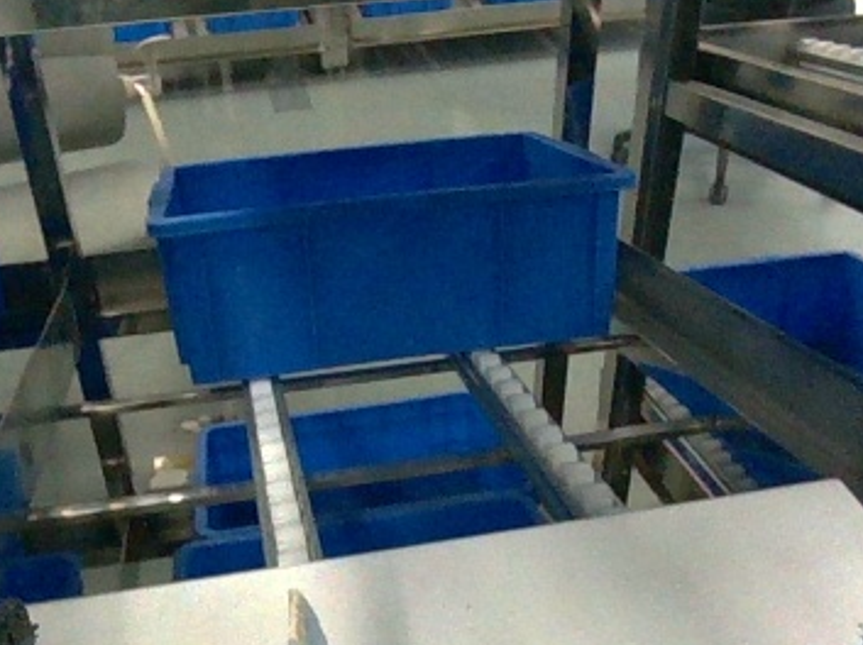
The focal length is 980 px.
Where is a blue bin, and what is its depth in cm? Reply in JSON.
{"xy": [514, 272], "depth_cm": 98.2}
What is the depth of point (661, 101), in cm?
114.4
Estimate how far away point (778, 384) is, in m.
0.849
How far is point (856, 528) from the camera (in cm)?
58.0
